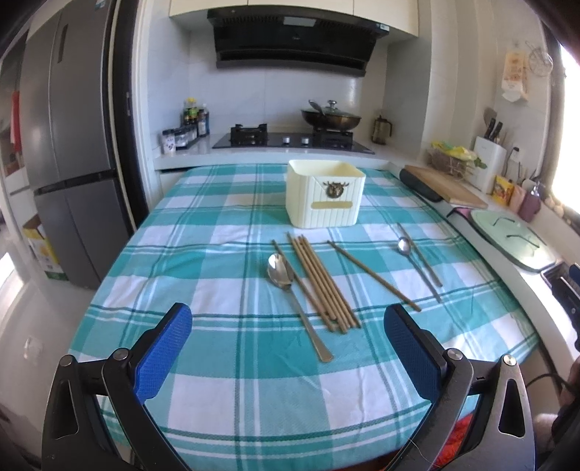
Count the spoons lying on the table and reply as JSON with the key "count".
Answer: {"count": 2}
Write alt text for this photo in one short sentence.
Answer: A robot gripper faces a kitchen table laid with utensils and a cream box.
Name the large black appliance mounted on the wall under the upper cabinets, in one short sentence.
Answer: It is a range hood.
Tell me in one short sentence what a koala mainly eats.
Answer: A koala mainly eats eucalyptus leaves.
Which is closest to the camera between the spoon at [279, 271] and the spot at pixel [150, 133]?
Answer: the spoon at [279, 271]
